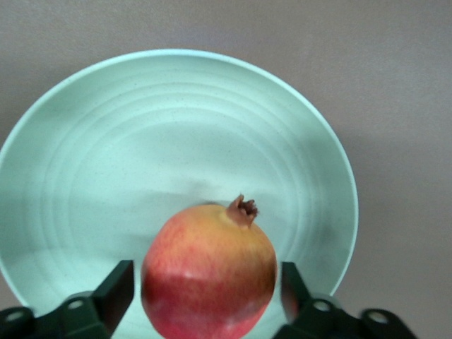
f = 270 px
how far is the pale green plate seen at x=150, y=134 in front of gripper along the direction its pointing
(Unit: cm)
1.7 centimeters
The pale green plate — how much sideways and how much up or down to line up?
a: left: 3.8 centimeters; up: 8.1 centimeters b: right: 3.8 centimeters; up: 8.1 centimeters c: left: 3.8 centimeters; down: 8.1 centimeters d: right: 3.8 centimeters; down: 8.1 centimeters
a
How far away from the fingertips is the red-yellow pomegranate-like fruit?
a: 1.0 centimeters b: 3.9 centimeters c: 1.9 centimeters
b
